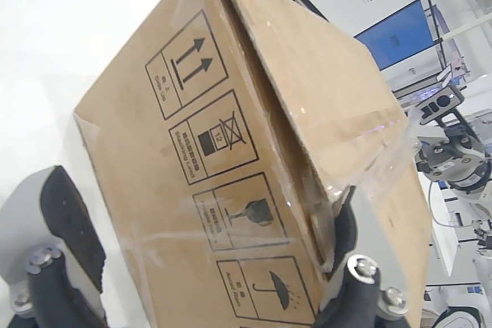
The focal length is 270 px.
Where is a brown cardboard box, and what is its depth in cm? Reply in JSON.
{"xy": [236, 113], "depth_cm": 12.4}
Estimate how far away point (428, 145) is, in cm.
35.0
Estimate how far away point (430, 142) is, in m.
0.346
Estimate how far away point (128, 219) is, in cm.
19.9
